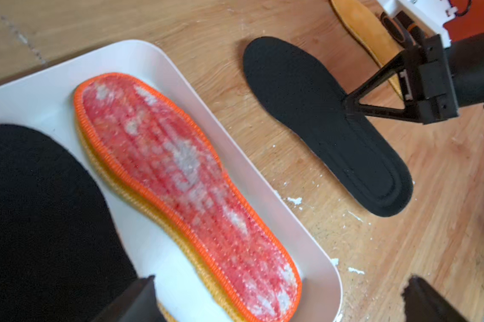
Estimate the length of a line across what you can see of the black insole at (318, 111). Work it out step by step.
Actual size ≈ 26.1 cm
Endpoints: (250, 43), (408, 200)
Size in the image = √((408 - 250)² + (200 - 43)²) = 223 px
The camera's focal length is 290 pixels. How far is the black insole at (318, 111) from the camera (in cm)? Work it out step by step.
Distance = focal length · actual size / size in the image = 290 · 26.1 / 223 = 33.9 cm
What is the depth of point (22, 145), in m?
0.18
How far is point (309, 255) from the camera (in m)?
0.24
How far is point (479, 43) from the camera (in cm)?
24.2
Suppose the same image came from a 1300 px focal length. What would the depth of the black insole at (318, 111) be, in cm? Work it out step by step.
Distance = focal length · actual size / size in the image = 1300 · 26.1 / 223 = 152.2 cm
